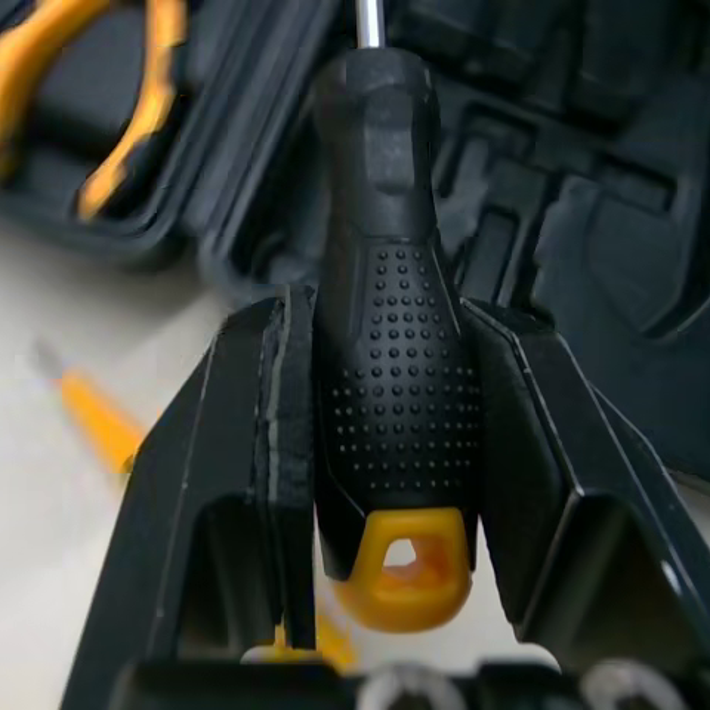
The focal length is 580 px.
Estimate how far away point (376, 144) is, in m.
0.084
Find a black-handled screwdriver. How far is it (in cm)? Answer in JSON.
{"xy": [398, 385], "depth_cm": 7.2}
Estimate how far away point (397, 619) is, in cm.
7.0
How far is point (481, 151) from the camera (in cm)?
18.9
